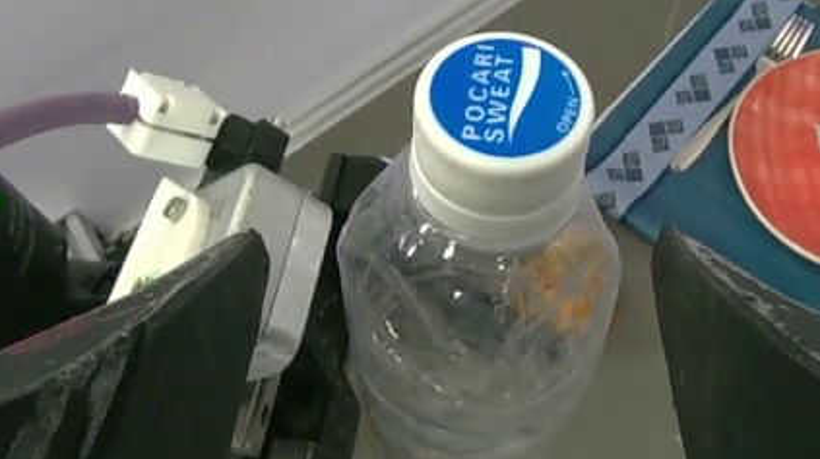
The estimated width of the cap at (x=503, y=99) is 3 centimetres.
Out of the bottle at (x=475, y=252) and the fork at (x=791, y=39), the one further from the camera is the fork.
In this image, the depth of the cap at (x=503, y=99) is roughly 12 centimetres.
